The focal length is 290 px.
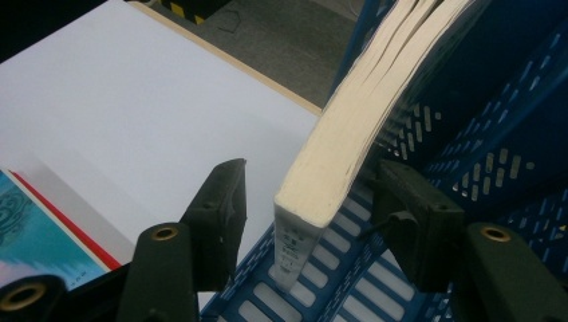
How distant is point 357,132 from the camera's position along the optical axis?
103mm

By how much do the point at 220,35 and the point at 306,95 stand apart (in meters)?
0.537

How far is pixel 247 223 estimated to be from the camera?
34.6 centimetres

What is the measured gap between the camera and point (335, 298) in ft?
0.871

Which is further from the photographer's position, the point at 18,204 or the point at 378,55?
the point at 18,204

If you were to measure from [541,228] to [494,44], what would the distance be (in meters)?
0.136

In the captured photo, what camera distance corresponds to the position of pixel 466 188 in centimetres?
30.1

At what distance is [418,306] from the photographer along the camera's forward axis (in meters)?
0.305

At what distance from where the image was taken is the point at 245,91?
0.434 m

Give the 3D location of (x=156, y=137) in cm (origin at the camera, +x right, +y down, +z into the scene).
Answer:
(-17.4, -3.2, 39.6)

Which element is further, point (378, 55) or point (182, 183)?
point (182, 183)

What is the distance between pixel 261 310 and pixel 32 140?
1.231 ft

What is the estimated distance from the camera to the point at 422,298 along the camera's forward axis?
0.309 metres

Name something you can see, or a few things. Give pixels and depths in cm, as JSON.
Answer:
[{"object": "cream-paged book", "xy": [348, 134], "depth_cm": 10.3}]

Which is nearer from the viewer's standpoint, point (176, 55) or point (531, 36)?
point (531, 36)

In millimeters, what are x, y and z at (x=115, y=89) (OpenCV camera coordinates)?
(-250, -107, 432)

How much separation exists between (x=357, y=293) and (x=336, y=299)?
2.60 inches

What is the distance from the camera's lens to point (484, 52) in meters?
0.198
